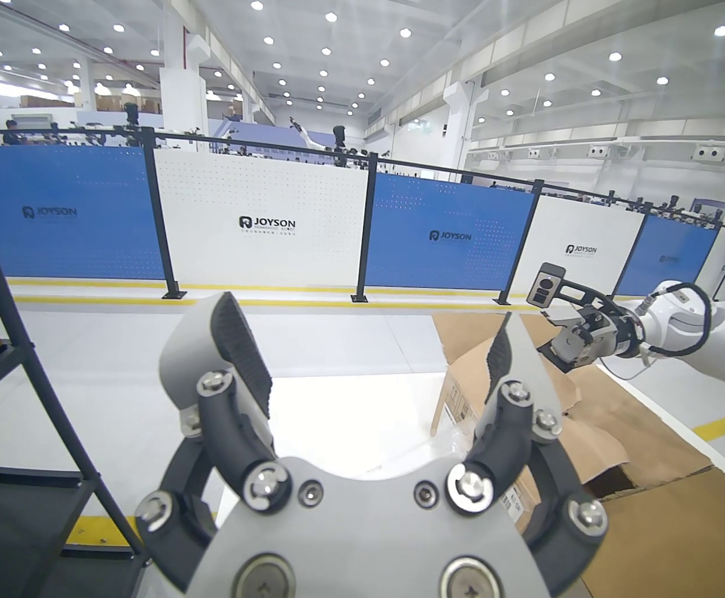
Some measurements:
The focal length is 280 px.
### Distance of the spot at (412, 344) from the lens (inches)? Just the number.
77.5

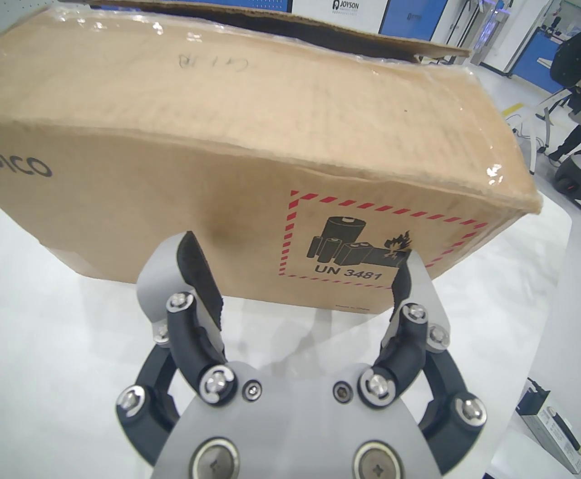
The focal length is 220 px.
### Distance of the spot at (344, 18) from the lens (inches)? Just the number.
84.2

